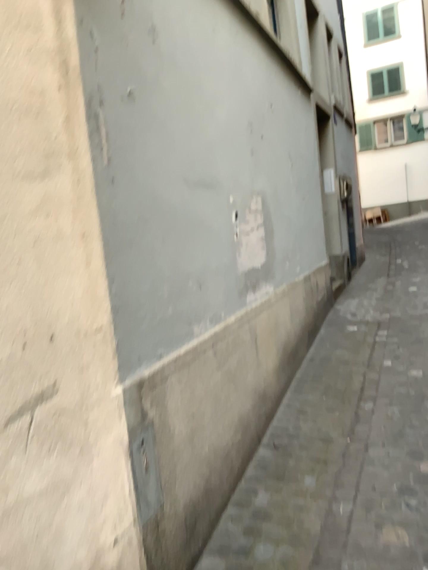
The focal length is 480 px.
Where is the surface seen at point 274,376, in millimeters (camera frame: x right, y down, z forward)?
(388, 609, 3139)

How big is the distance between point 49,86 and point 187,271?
964 mm

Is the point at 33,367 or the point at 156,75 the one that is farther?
the point at 156,75

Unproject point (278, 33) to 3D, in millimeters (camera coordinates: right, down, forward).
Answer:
(517, -2028, 3889)

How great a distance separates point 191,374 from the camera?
6.45 ft

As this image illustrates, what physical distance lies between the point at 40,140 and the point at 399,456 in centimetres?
222

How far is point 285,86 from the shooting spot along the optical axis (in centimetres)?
405

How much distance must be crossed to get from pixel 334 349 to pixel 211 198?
7.57 feet

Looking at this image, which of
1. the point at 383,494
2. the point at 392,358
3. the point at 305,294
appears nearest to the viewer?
the point at 383,494

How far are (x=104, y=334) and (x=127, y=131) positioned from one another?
0.70 m

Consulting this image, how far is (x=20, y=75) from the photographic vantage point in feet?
3.73

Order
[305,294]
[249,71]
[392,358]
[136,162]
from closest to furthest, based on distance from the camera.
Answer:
1. [136,162]
2. [249,71]
3. [392,358]
4. [305,294]

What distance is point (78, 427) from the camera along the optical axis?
50.2 inches

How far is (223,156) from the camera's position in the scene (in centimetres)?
252

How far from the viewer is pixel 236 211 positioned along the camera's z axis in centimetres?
266

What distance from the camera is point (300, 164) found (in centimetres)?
447

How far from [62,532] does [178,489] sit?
0.64 metres

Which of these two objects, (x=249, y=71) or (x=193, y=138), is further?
(x=249, y=71)

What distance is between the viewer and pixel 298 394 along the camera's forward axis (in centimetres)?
329

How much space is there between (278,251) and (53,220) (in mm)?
2389

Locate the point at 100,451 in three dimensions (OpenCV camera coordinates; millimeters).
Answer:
(-323, 477, 1355)

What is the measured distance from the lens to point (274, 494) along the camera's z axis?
224 cm

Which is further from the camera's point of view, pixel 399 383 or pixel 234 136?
pixel 399 383
